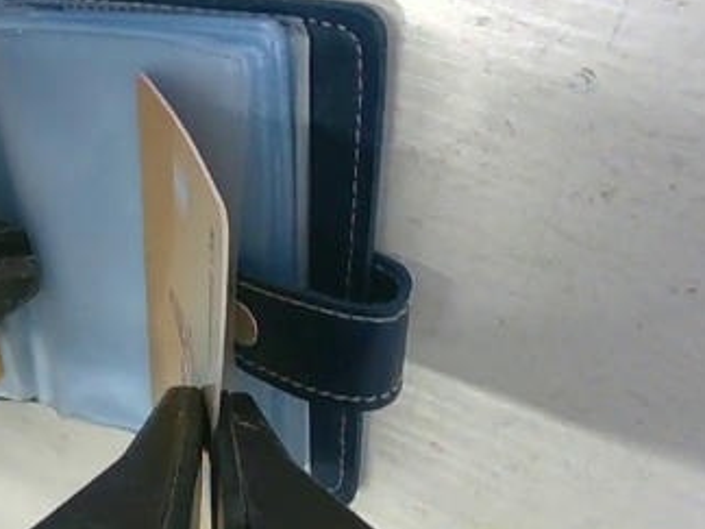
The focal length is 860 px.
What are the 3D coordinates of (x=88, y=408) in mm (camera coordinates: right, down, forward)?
(-64, 35, 200)

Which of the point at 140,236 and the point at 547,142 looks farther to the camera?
the point at 140,236

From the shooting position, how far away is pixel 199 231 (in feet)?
0.456

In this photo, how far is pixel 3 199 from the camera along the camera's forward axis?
0.168m

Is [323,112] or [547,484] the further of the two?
[547,484]

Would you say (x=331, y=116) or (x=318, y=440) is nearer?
(x=331, y=116)

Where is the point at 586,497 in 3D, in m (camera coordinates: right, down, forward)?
(0.043, 0.043, 0.163)

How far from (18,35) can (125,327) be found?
0.064 m

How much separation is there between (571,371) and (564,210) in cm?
3.0

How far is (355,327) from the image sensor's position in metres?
0.144

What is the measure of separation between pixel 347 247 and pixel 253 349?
2.6 cm

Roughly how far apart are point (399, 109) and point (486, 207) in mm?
21

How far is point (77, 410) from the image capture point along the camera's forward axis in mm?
202

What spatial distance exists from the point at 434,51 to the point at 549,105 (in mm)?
19

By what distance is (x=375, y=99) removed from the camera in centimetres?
13.5

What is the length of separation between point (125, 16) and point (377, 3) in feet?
0.143

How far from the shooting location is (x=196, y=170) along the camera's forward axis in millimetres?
135

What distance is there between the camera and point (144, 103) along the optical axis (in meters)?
0.146

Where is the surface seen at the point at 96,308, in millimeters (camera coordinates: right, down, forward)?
(-55, 9, 178)

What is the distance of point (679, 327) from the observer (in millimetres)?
141

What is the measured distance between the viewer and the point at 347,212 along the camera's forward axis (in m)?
0.145
